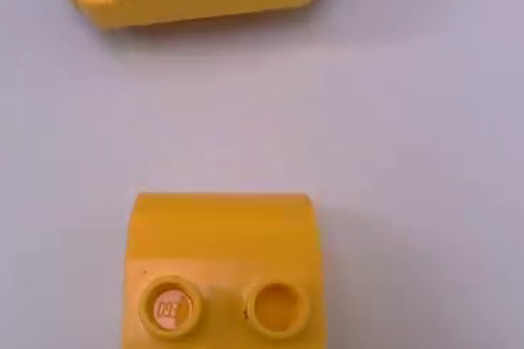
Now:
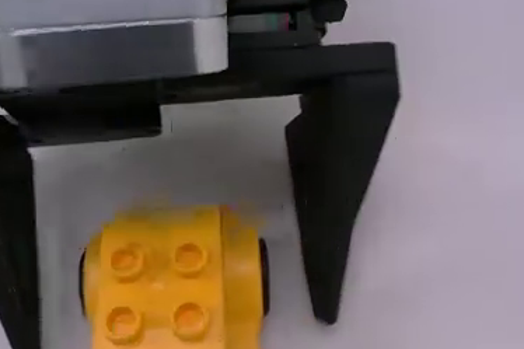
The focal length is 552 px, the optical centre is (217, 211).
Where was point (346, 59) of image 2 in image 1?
moved
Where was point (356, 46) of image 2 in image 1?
moved
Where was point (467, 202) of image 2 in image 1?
out of view
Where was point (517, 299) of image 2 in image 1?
out of view
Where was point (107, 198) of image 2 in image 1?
out of view
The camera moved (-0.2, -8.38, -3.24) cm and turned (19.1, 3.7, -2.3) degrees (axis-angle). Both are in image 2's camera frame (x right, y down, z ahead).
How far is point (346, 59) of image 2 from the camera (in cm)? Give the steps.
Match in image 1: it moved, so can't triangulate
Depth ≈ 15.6 cm
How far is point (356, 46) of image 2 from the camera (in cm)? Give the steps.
Match in image 1: it moved, so can't triangulate
Depth ≈ 15.7 cm
